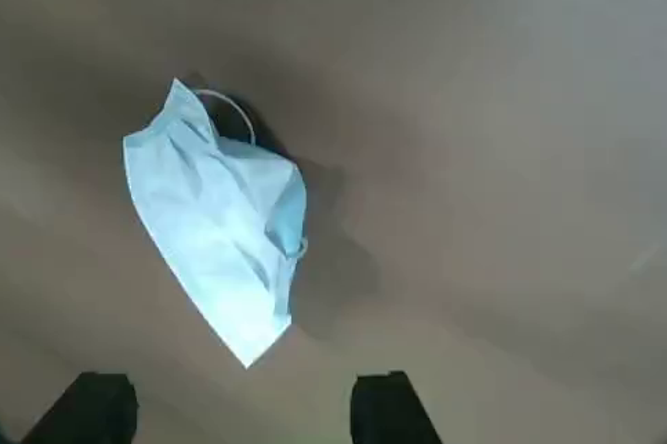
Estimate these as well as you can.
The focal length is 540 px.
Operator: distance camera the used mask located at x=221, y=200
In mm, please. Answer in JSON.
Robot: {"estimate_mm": 309}
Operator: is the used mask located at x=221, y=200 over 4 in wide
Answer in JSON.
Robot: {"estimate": true}
